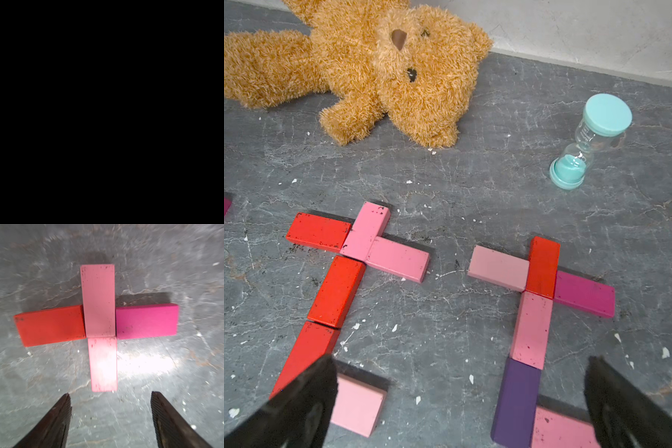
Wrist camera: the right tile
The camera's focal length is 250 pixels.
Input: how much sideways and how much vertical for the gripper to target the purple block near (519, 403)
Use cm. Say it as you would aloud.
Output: five centimetres to the right, fourteen centimetres down
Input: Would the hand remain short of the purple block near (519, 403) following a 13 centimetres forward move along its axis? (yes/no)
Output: no
